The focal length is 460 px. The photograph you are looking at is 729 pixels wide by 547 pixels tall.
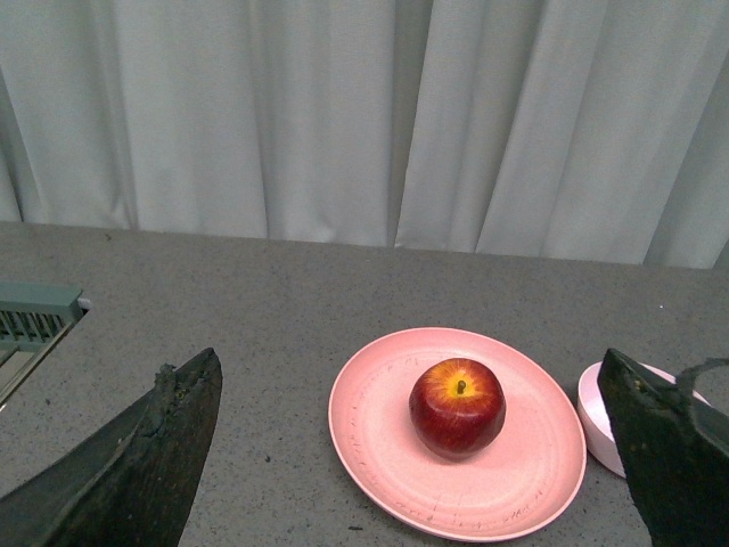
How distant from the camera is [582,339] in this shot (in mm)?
555

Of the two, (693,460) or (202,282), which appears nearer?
(693,460)

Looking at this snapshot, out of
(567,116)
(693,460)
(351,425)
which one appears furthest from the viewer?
(567,116)

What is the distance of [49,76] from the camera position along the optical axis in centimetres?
59.5

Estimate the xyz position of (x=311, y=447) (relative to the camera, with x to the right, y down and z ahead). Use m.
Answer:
(-0.046, 0.148, 0.404)

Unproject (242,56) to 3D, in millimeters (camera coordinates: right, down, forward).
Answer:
(-154, -284, 572)

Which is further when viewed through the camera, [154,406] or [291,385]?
[291,385]

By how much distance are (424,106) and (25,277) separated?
0.573 meters

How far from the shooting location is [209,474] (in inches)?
14.87

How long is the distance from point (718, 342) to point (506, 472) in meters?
0.377

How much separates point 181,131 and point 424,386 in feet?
1.618

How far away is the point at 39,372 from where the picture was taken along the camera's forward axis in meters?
0.465

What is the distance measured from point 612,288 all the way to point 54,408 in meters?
0.700

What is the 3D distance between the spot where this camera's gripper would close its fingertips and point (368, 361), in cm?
37.3

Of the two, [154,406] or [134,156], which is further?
[134,156]

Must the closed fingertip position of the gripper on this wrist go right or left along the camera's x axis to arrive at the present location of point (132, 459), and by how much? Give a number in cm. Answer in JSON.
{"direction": "left", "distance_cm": 4.5}

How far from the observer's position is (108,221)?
0.718 m

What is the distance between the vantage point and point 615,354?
0.095 m

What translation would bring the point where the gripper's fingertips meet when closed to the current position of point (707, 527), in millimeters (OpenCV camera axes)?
(44, 20, -30)

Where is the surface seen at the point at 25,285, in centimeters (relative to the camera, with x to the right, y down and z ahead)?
(-43.6, 0.7, 58.1)

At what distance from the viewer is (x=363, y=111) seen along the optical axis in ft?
1.960

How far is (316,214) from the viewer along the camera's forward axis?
69.7cm

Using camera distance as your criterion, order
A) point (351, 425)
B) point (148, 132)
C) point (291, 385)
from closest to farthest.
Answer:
point (351, 425) < point (291, 385) < point (148, 132)

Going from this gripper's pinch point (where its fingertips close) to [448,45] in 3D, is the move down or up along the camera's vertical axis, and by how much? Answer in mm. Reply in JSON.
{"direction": "up", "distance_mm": 301}

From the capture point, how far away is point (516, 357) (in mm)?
477

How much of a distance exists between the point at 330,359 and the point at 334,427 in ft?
0.386

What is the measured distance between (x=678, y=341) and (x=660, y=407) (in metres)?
0.594
